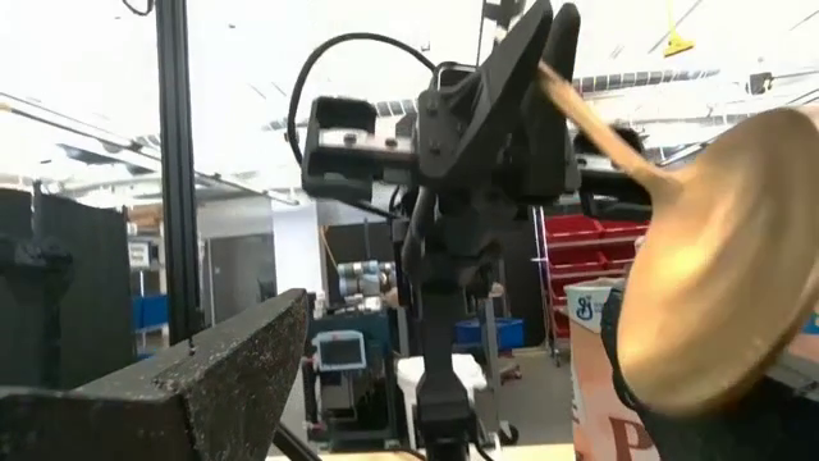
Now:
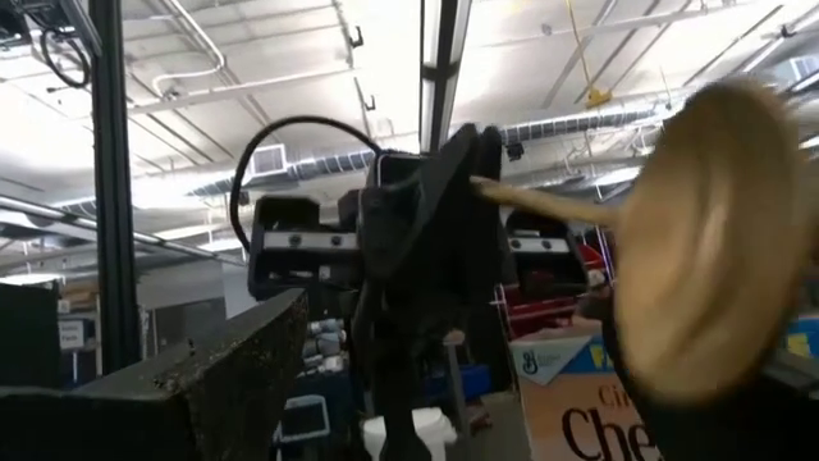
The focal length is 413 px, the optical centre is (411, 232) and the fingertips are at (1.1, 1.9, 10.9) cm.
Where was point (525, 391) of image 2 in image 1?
[576, 337]
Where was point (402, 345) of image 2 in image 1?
[452, 267]
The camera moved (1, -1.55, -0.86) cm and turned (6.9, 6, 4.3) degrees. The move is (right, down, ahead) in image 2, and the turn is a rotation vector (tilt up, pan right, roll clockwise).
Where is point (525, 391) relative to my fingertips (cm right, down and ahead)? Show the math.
In image 1: (576, 337)
Lens distortion: small
With the camera's turn undone = (576, 337) rotated by (-6.9, -6, -4.3) degrees = (542, 376)
Disparity in x = 542 − 525 = 17 px
Pixels from centre = 542 − 411 = 131 px
Depth = (focal length × move right − pixels from centre × move ahead) ÷ disparity = (413 × 1 − 131 × (-0.86)) ÷ 17 = (413 − (-112.66)) ÷ 17 = 525.66 ÷ 17 = 30.9 cm
Right of the camera = (x − centre x) × depth ÷ focal length = (525 − 411) × 30.9 ÷ 413 = 8.5 cm
Down from the camera = (y − centre y) × depth ÷ focal length = (391 − 232) × 30.9 ÷ 413 = 11.9 cm
Offset = (right, down, depth) − fingertips = (8.5, 11.9, 30.9) − (1.1, 1.9, 10.9) = (7.4, 10.0, 20.0) cm
Between the fingers? no
